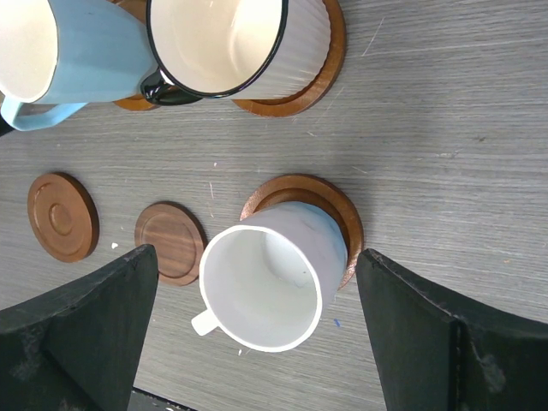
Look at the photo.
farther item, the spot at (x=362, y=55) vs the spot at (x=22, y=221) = the spot at (x=22, y=221)
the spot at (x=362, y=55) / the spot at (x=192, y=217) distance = 209 mm
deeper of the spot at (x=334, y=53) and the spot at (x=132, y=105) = the spot at (x=132, y=105)
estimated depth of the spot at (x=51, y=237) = 446 mm
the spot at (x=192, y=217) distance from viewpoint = 361 mm
